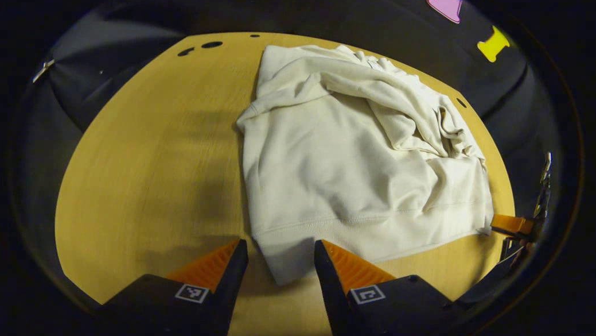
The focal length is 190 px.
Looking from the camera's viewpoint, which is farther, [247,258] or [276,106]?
[276,106]

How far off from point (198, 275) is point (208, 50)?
482 mm

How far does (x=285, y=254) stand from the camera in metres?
0.140

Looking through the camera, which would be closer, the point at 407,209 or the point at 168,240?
the point at 168,240

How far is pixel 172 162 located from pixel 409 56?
686 mm

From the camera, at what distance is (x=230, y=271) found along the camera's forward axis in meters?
0.087

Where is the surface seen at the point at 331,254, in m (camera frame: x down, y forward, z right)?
(0.070, 0.117, 0.025)

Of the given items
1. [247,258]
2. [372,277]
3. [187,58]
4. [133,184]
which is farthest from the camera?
[187,58]

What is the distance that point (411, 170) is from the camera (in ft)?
0.622

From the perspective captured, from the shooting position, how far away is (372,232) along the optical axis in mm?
153

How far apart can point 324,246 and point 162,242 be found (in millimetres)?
150

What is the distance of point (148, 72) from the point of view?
0.254m

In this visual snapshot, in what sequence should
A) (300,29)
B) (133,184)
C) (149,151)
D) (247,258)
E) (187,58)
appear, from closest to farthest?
1. (247,258)
2. (133,184)
3. (149,151)
4. (187,58)
5. (300,29)

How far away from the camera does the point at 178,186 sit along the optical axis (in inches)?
6.23

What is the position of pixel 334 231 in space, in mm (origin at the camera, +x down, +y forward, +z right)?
(65, 154, 34)

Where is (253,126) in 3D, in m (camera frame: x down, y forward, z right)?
(-0.054, 0.199, -0.050)

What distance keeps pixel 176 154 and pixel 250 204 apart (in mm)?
111

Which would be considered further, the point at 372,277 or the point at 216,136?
the point at 216,136

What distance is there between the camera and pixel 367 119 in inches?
9.15

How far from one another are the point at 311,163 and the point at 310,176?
0.055ft

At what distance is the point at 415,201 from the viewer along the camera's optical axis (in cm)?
16.9

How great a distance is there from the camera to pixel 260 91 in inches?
8.76

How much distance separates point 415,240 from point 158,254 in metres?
0.261
